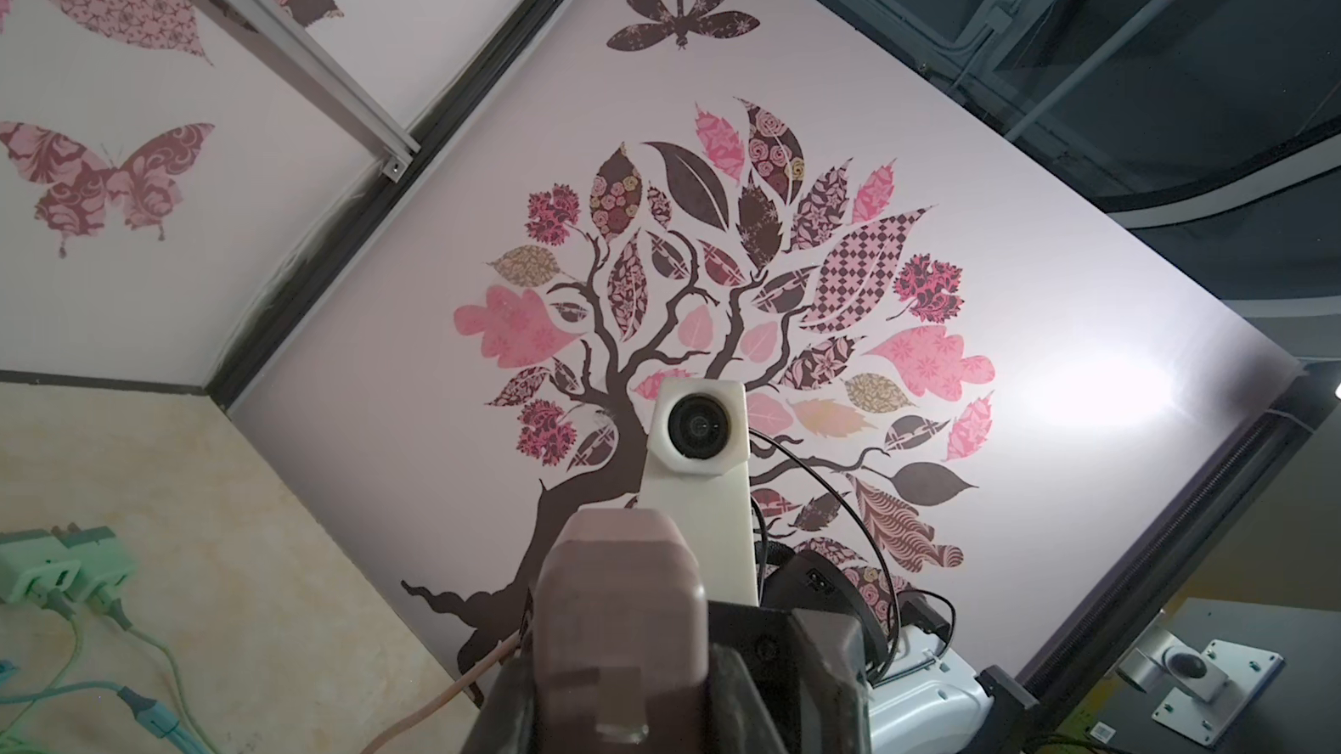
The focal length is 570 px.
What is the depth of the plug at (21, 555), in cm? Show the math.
True size ≈ 4.4 cm
Edge pixels: (18, 533), (28, 596)
Size in pixels = √((28 − 18)² + (596 − 533)²) = 64 px
Distance = focal length × true size ÷ size in pixels = 570 × 4.4 ÷ 64 = 39.2 cm
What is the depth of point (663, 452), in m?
0.203
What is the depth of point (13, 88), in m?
0.468
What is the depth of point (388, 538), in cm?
79.7
